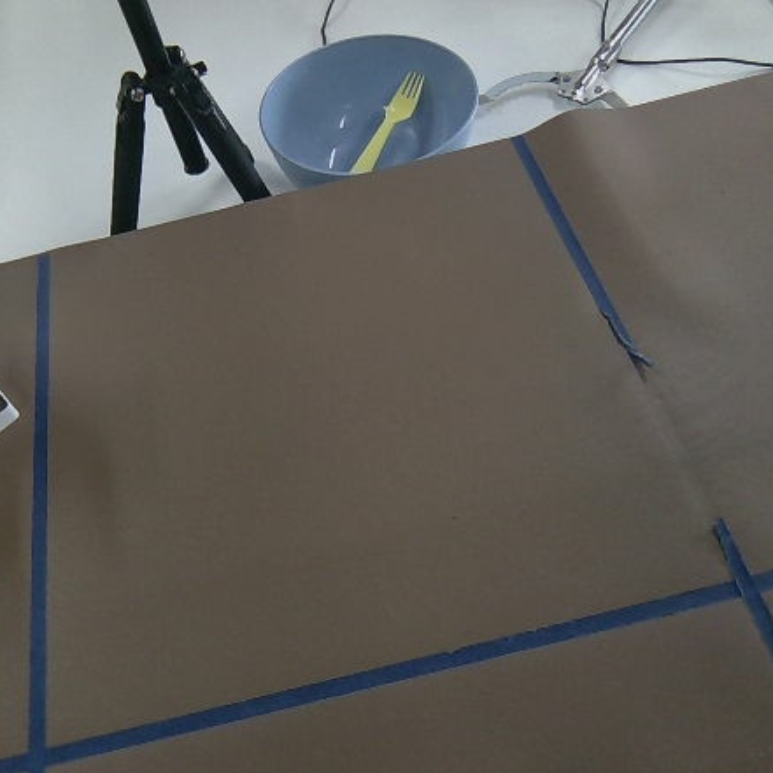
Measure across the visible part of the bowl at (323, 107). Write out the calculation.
Actual span ≈ 19.6 cm
Edges: (261, 129), (473, 76)
Span in the image = sqrt((473 - 261)^2 + (129 - 76)^2) = 219 px
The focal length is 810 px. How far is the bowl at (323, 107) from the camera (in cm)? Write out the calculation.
Depth = focal length * actual span / span in the image = 810 * 19.6 / 219 = 72.5 cm
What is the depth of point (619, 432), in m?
0.51
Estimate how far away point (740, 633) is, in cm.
43.4
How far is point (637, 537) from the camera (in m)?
0.47
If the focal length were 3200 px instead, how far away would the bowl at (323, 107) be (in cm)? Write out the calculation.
Depth = focal length * actual span / span in the image = 3200 * 19.6 / 219 = 286.4 cm
